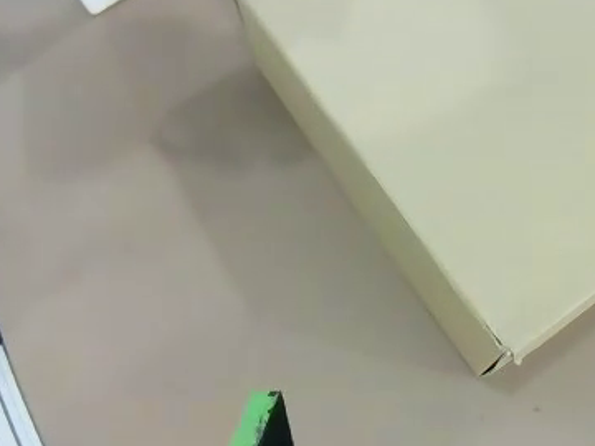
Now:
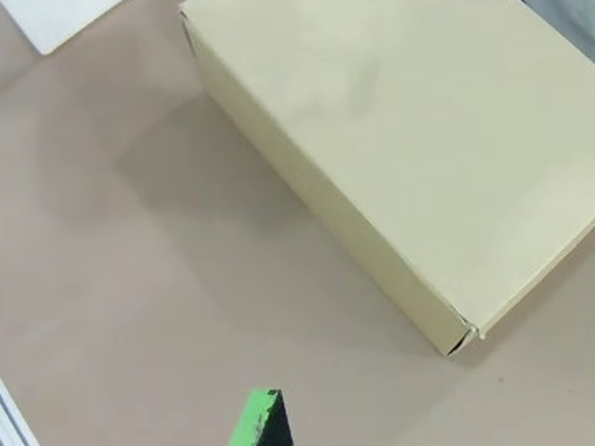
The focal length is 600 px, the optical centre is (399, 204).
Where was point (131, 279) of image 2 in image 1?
[152, 255]
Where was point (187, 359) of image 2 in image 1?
[199, 347]
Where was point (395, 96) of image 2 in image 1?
[452, 83]
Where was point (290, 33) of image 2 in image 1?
[343, 6]
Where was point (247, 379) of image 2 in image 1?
[260, 376]
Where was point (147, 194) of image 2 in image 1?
[181, 167]
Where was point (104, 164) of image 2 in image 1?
[140, 131]
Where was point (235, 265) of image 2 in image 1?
[263, 252]
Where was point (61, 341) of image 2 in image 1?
[72, 311]
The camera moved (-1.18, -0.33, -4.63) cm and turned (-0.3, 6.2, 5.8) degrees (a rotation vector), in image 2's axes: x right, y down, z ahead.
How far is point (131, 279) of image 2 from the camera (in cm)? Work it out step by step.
Match in image 1: (152, 255)
Lens distortion: too large to triangulate
Depth ~ 47.8 cm
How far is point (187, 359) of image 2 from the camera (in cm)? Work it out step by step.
Match in image 1: (199, 347)
Lens distortion: too large to triangulate
Depth ~ 45.7 cm
